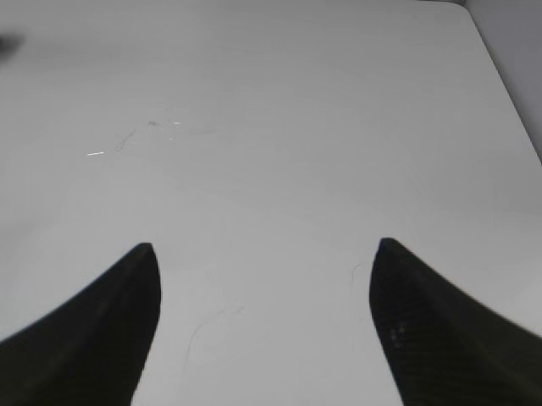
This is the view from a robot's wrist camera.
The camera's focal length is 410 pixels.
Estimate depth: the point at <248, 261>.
Maybe 348 mm.
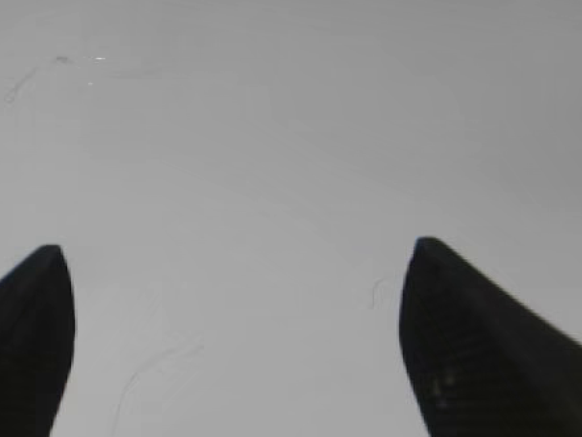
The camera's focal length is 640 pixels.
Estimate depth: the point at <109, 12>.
Maybe 452 mm.
